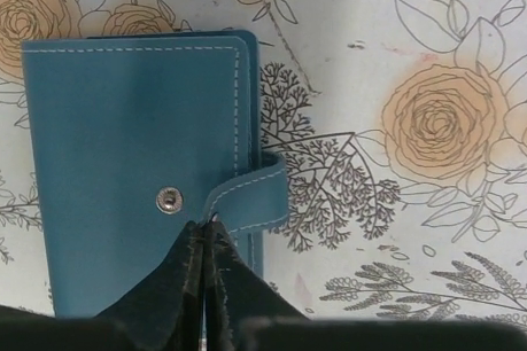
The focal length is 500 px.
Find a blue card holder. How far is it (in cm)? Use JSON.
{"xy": [144, 103], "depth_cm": 15.5}
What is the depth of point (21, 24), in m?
0.172
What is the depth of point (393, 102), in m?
0.166
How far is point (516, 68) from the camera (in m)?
0.159
